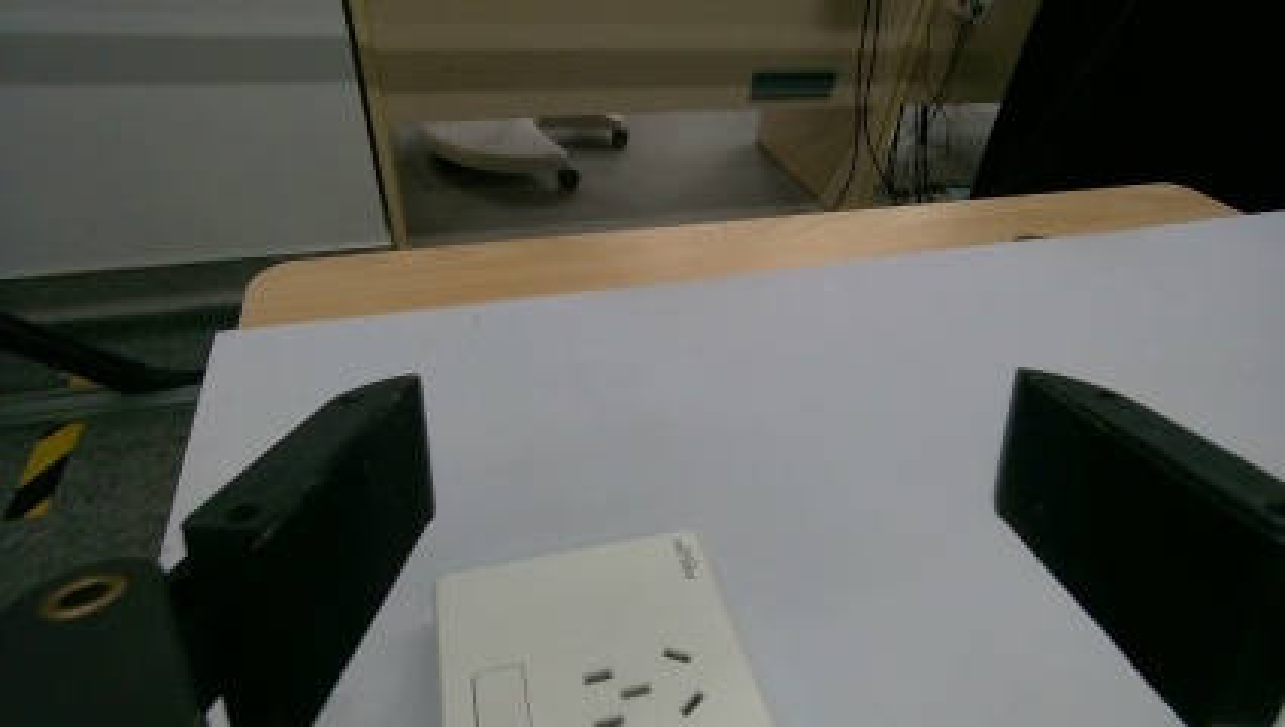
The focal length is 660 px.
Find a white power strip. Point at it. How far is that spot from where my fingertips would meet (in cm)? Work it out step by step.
Where the fingertips would meet: pixel (702, 401), depth: about 11.2 cm
White power strip: pixel (598, 643), depth: about 19.0 cm
Forward = object depth - fingertip depth = 19.0 - 11.2 = 7.8 cm
Right of the fingertips: about -2.3 cm
Down from the fingertips: about 7.5 cm
Straight-line distance = sqrt(forward^2 + right^2 + down^2) = sqrt(7.8^2 + (-2.3)^2 + 7.5^2) = 11.1 cm
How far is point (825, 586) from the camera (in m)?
0.237
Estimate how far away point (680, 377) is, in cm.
31.9
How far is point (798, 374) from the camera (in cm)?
32.8
